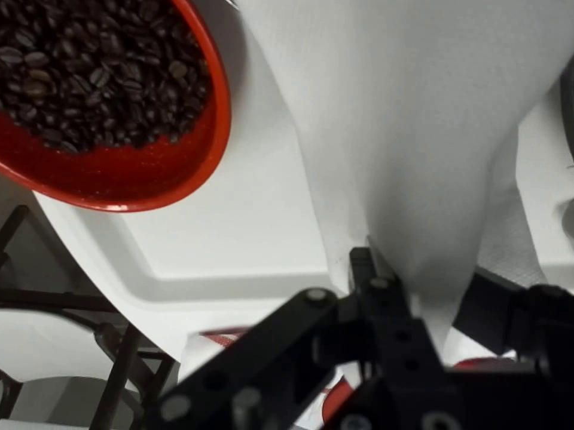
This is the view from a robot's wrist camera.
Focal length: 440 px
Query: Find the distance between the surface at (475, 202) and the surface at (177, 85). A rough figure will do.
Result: 7 inches.
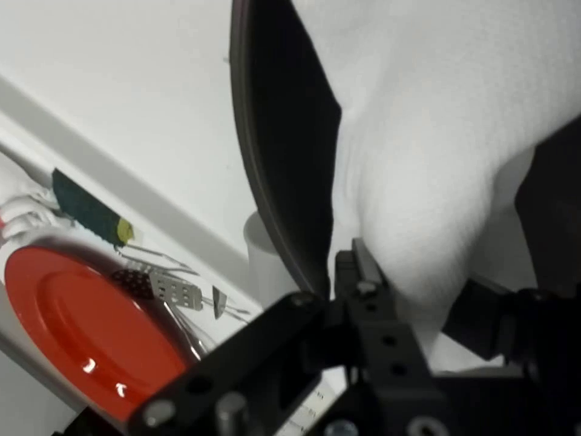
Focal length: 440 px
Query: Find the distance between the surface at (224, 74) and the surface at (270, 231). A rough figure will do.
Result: 4 inches.
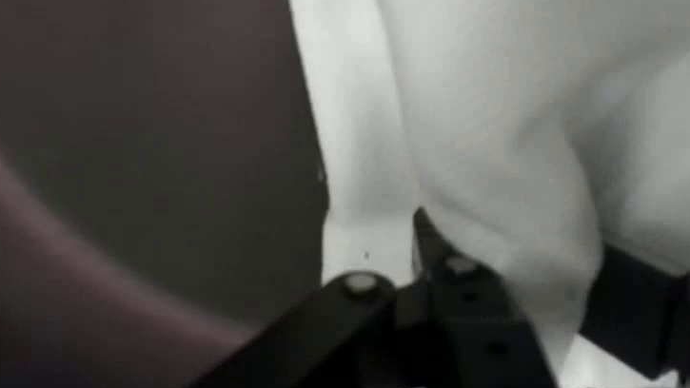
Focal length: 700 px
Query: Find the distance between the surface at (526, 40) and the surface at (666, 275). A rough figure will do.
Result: 2 inches.
